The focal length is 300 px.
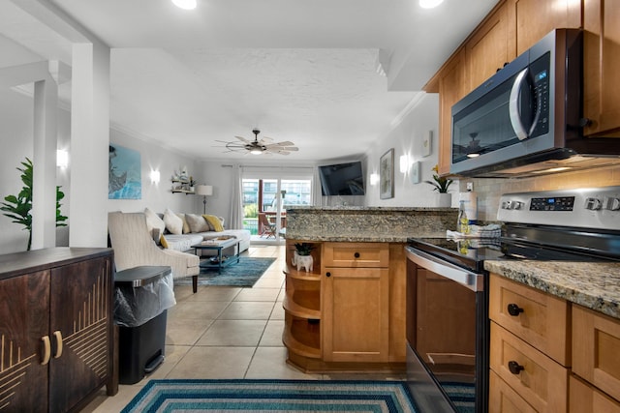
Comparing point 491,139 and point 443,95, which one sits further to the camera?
point 443,95

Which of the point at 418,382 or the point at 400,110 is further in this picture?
the point at 400,110

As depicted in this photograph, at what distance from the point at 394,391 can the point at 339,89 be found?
2.96 m

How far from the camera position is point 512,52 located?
1.40m

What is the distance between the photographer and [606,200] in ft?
3.84

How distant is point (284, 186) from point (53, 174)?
6344mm

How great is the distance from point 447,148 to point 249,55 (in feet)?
6.08

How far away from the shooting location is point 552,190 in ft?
4.87

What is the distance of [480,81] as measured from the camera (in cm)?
167

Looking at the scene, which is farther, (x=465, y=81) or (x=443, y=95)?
(x=443, y=95)

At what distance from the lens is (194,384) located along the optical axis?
6.05ft

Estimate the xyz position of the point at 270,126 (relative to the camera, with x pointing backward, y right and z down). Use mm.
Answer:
(-5031, -656, -1344)

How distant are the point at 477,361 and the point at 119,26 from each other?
246 centimetres

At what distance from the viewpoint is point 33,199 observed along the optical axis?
208 cm

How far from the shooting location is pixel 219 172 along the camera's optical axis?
27.1 ft

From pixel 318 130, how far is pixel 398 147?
147 centimetres

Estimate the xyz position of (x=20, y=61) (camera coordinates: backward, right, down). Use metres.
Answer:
(-2.56, -2.46, -1.24)

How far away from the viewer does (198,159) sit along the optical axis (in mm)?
8180

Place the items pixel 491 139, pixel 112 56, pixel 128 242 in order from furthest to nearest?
pixel 128 242, pixel 112 56, pixel 491 139

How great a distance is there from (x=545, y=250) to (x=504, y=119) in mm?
624

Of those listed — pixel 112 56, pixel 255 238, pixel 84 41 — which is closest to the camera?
pixel 84 41

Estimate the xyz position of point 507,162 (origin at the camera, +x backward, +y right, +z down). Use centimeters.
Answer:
(-137, 90, -20)

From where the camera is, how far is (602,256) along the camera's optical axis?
1.15 m
